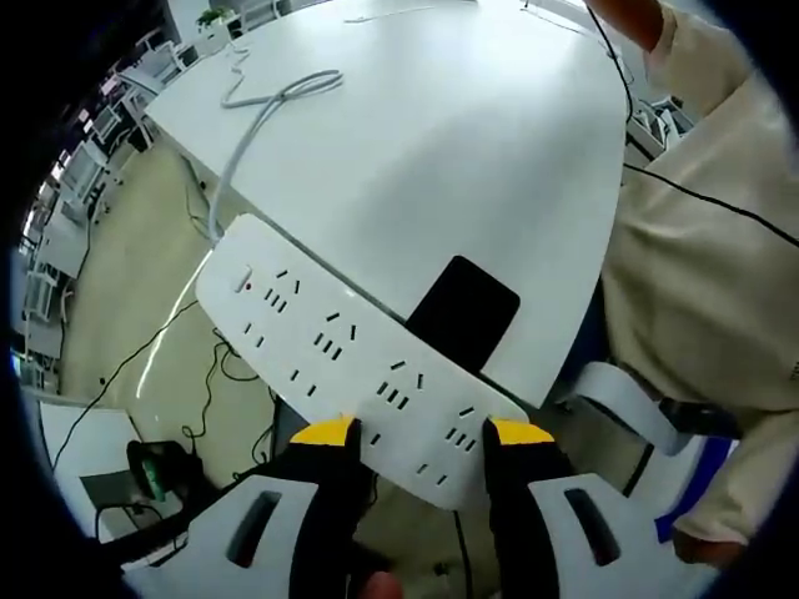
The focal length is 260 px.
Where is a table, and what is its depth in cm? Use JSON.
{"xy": [438, 137], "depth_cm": 18.6}
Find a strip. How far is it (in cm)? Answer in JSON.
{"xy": [351, 357], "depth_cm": 12.7}
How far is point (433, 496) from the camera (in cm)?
11.2
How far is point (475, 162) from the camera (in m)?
0.18
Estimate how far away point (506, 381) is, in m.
0.14
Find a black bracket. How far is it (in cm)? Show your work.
Position in the image: (466, 313)
Endpoints: (430, 289), (499, 337)
Span in pixels = √((499 - 430)² + (337 - 289)²) = 84 px
Physical span ≈ 4.9 cm
Depth = focal length · physical span / span in pixels = 260 · 4.9 / 84 = 15.2 cm
